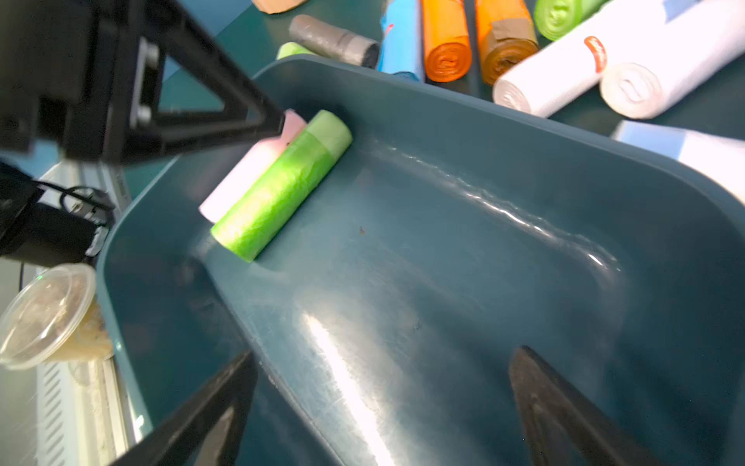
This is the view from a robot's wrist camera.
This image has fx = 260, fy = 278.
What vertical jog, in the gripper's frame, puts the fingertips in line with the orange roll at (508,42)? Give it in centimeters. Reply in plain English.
For the arm to point straight at the orange roll at (508,42), its up/down shift in the end effector's frame is 11.6 cm up.
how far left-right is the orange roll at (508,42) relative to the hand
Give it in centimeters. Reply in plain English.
Taken left-right from the claw, the orange roll at (508,42) is located 11.2 cm to the right.
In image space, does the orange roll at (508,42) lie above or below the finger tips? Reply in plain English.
In the frame, the orange roll at (508,42) is above the finger tips.
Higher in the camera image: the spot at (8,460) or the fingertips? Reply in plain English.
In the camera image, the fingertips appear higher than the spot at (8,460).
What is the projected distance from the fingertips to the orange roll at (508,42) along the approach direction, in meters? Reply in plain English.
Along where the gripper points, the separation between its tips and the orange roll at (508,42) is 0.205 m.
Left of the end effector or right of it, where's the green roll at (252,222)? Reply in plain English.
To bring the tool in line with the green roll at (252,222), nudge it left.
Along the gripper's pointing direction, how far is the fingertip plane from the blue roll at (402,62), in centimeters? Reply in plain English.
The remaining forward travel before the fingers are even with the blue roll at (402,62) is 23.4 cm.
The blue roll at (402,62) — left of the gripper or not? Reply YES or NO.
NO
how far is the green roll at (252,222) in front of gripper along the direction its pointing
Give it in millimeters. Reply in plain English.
Projected onto the approach axis, the distance from the fingertips to the green roll at (252,222) comes to 142 mm.
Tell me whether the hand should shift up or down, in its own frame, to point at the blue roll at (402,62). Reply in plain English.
In the end effector's frame, pointing straight at the blue roll at (402,62) requires the gripper to move up.
